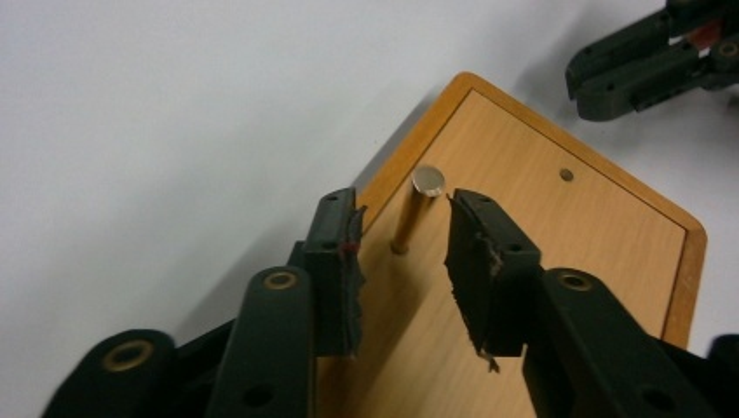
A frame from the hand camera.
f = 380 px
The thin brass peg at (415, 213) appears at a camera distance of 8.2 cm.
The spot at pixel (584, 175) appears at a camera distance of 14.9 cm.
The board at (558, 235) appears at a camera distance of 13.4 cm.
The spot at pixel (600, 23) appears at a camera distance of 22.7 cm.
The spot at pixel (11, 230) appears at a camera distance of 12.2 cm.
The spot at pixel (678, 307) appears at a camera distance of 13.1 cm.
